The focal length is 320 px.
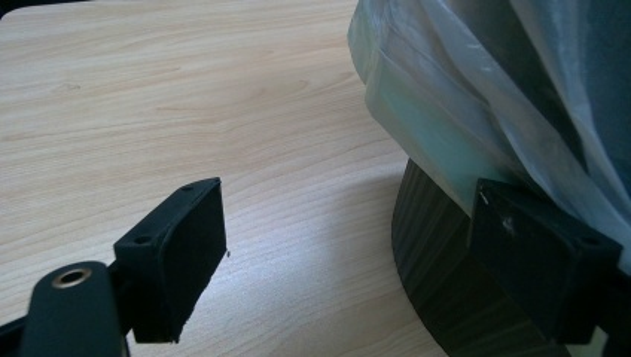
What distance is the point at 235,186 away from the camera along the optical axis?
0.24 metres

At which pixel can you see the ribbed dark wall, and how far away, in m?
[433,253], 0.163 m

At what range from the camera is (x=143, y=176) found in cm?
24.3

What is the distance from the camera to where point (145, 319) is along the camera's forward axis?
69 millimetres

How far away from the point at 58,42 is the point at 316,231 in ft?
1.17

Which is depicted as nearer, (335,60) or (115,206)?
(115,206)

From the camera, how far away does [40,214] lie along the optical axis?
220mm

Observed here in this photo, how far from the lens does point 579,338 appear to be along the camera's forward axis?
0.214 feet

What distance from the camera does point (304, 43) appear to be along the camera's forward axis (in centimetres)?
36.4

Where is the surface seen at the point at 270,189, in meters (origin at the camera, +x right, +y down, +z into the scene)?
(-0.034, 0.007, 0.240)

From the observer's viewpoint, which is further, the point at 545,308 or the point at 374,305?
the point at 374,305

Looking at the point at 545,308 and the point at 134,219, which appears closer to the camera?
the point at 545,308

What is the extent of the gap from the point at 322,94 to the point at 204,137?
11.7cm

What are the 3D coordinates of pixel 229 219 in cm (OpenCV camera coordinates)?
(-6.0, 2.8, 22.4)

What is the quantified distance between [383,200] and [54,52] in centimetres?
36.8

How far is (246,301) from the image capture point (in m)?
0.19

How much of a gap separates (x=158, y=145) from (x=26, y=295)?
12.8 centimetres

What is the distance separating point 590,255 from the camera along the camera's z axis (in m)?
0.06
